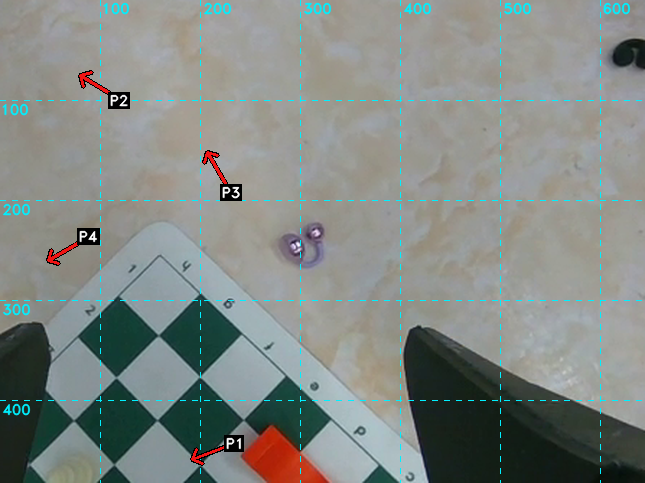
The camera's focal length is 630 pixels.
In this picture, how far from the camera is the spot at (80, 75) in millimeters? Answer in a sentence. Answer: The spot at (80, 75) sits about 429 millimetres away.
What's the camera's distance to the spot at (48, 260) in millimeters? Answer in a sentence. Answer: Its depth is about 391 millimetres.
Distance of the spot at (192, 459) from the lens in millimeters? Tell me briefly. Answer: Depth: 361 millimetres.
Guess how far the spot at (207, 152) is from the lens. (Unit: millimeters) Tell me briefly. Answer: Maybe 418 millimetres.
